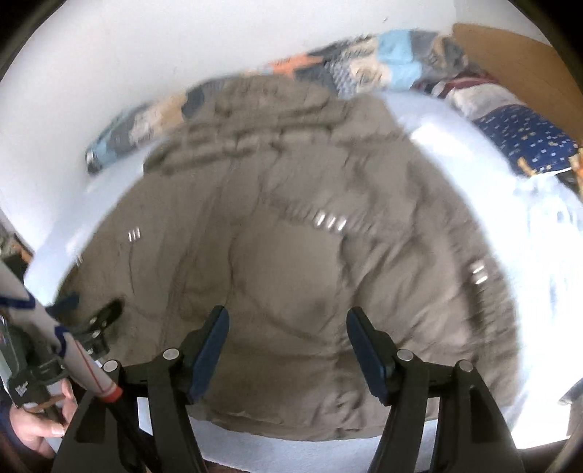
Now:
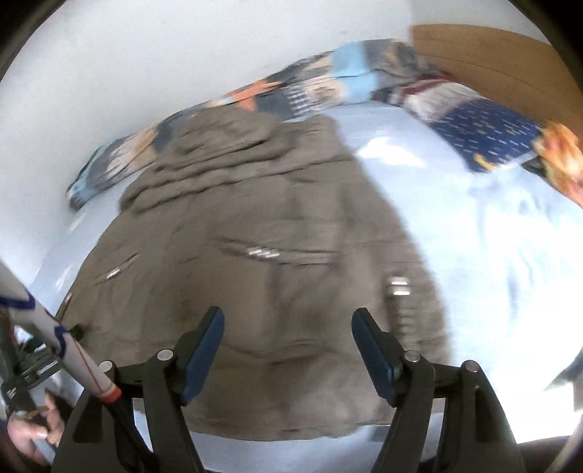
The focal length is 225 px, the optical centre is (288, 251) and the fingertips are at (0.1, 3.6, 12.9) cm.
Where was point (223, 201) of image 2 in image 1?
[273, 164]
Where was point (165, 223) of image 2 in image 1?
[202, 184]
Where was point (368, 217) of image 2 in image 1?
[439, 199]
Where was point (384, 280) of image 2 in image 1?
[465, 265]
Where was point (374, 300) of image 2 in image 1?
[455, 286]
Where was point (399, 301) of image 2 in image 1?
[480, 289]
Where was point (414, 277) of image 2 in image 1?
[490, 266]
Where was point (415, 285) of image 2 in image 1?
[491, 275]
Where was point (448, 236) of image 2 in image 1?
[503, 232]
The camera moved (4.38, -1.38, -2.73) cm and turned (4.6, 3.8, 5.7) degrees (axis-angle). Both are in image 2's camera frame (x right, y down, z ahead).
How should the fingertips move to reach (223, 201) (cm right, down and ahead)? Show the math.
Match in image 1: (273, 164)
Lens distortion: too large to triangulate
Depth by eye ≈ 29.9 cm
Right of the camera ≈ -9.1 cm
Down from the camera ≈ -7.0 cm
Offset = (right, down, depth) - fingertips = (-9.1, -7.0, 29.9) - (0.1, 3.6, 12.9) = (-9.2, -10.6, 17.0) cm
Is that point where the fingertips would close? no
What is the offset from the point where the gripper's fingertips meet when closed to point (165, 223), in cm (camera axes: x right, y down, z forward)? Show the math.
Match in image 1: (202, 184)
Lens distortion: too large to triangulate
Depth by eye ≈ 30.0 cm
Right of the camera ≈ -18.5 cm
Down from the camera ≈ -4.1 cm
Offset = (right, down, depth) - fingertips = (-18.5, -4.1, 30.0) - (0.1, 3.6, 12.9) = (-18.6, -7.7, 17.1) cm
Is that point where the fingertips would close? no
